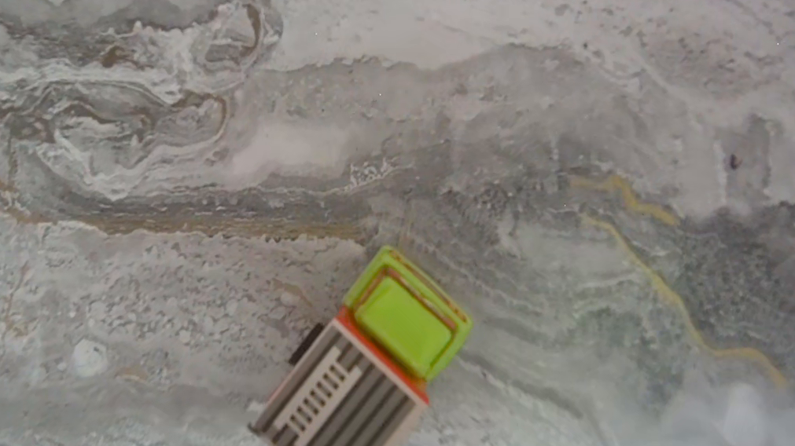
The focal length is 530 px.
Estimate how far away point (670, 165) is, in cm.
14.2
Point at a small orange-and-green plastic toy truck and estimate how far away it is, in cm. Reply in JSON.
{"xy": [344, 410], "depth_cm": 11.3}
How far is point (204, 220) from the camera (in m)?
0.15
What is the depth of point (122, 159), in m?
0.16
